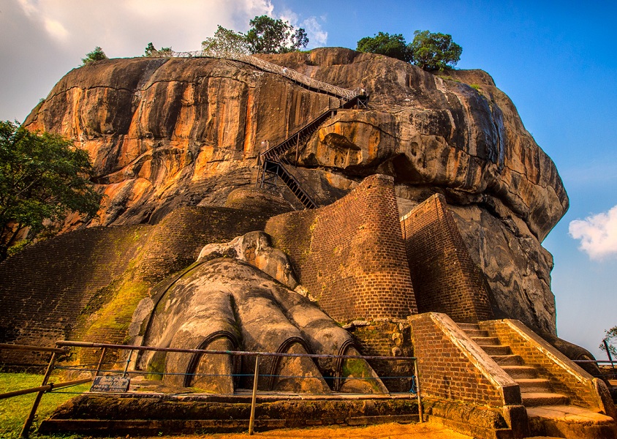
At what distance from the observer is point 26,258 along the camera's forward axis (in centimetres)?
1301

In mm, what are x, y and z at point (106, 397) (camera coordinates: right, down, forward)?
(-2469, 2175, 4152)

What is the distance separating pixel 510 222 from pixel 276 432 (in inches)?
1127

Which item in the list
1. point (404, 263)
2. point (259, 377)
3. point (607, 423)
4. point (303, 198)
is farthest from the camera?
point (303, 198)

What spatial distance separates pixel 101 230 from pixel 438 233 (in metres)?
13.9

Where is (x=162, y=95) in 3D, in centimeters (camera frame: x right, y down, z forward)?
(-1146, -973, 2670)

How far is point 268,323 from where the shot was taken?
23.9 feet

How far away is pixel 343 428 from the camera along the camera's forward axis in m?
5.04

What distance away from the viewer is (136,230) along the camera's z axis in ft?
48.7

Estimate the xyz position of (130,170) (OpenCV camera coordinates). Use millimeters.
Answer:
(-13674, -3734, 26109)

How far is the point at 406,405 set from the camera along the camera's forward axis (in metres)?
5.71

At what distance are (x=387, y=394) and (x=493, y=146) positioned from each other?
2404cm

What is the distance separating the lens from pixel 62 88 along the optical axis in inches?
1116

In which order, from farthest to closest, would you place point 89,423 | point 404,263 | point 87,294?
point 87,294 → point 404,263 → point 89,423

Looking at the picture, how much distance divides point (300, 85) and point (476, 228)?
17464 millimetres

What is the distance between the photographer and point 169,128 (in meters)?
26.5

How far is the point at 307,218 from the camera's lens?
12742 millimetres

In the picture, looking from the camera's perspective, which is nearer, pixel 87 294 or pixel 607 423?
pixel 607 423

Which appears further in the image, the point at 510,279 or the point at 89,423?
the point at 510,279

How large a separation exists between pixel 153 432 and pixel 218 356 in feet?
5.84

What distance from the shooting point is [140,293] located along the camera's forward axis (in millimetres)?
11031

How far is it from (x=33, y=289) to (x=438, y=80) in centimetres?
2994

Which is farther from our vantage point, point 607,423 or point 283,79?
point 283,79
